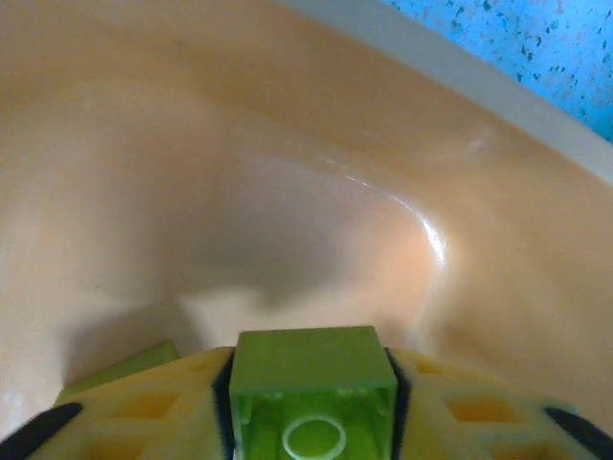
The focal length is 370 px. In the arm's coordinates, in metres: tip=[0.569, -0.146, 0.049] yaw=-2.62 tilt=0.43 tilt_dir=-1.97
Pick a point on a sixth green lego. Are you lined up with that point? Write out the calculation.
Sixth green lego: pixel (312, 369)
Spot straight below the gripper: (311, 366)
Gap right in the image ≈ -0.005 m
Gap up in the image ≈ 0.010 m
Image right, in the arm's axes = (cos(yaw), sin(yaw)) = (cos(-2.62), sin(-2.62)) = (-0.867, -0.498)
Image up, in the arm's axes = (-sin(yaw), cos(yaw)) = (0.498, -0.867)
Move = gap right * image right + gap up * image up = -0.005 * (-0.867, -0.498) + 0.010 * (0.498, -0.867) = (0.009, -0.006) m
Target = tip + move = (0.569, -0.146) + (0.009, -0.006) = (0.578, -0.152) m
Distance to move = sqrt(0.009^2 + (-0.006)^2) = 0.011 m
Lined up (within 0.02 m)? 0.011 < 0.02, so yes
